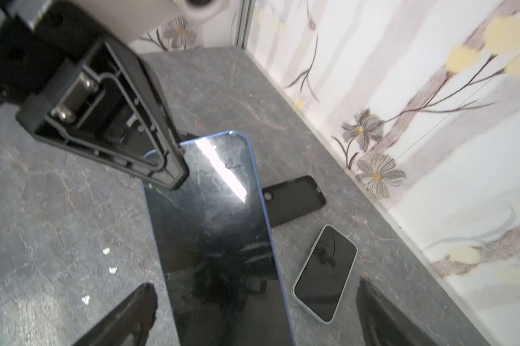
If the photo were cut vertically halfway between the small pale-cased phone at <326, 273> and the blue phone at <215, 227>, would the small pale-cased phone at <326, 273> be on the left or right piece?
Right.

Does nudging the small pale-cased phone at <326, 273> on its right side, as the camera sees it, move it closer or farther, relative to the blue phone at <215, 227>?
Closer.

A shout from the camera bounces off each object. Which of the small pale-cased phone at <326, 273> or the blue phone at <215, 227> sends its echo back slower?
The small pale-cased phone.

